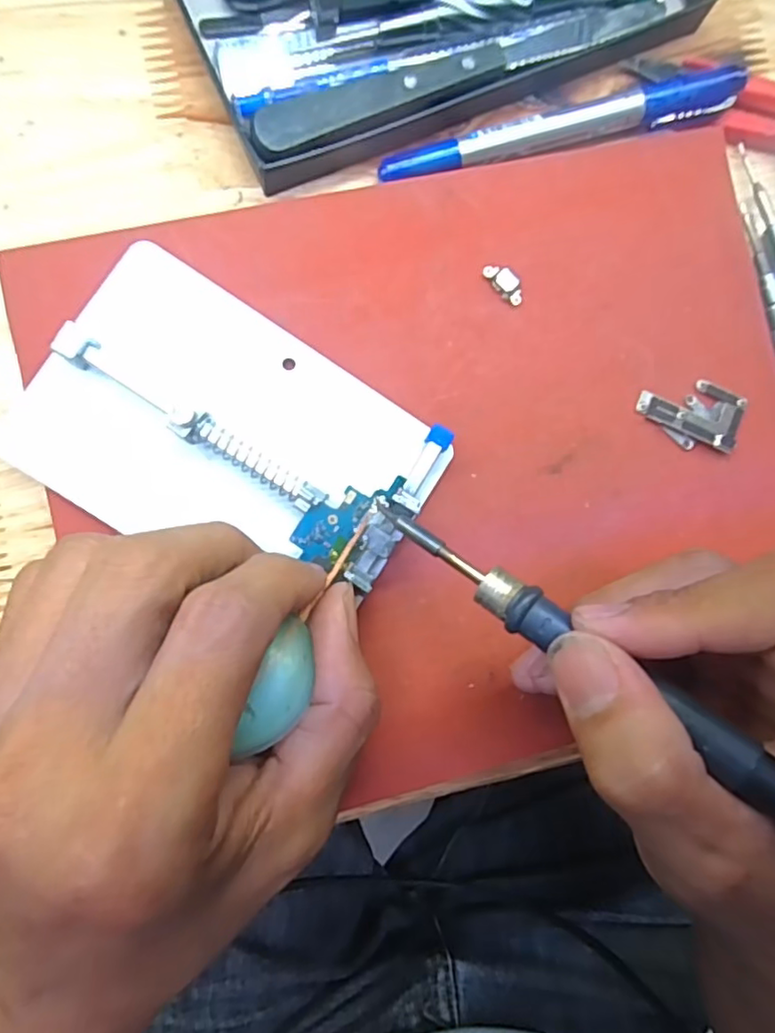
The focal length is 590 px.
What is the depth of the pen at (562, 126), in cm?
20.1
